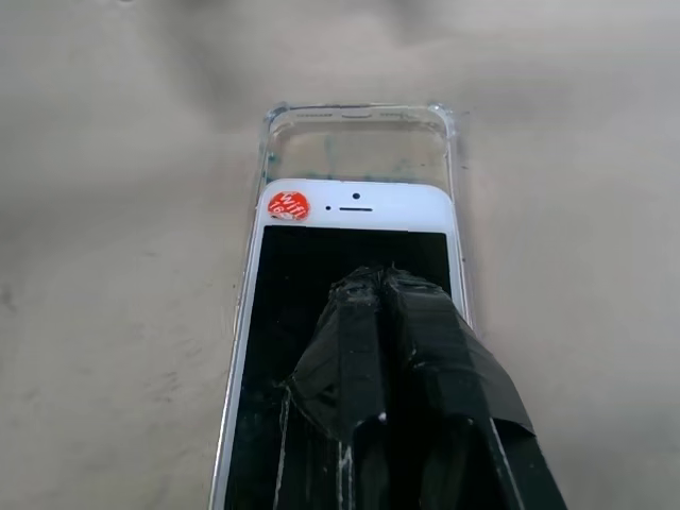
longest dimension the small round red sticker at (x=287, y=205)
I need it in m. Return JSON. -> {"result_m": 0.012}
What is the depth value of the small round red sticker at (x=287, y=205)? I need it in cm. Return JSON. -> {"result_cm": 11.9}
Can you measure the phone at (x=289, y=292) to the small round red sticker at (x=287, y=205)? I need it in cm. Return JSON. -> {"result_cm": 2.6}
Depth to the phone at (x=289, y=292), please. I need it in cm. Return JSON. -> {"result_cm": 10.9}
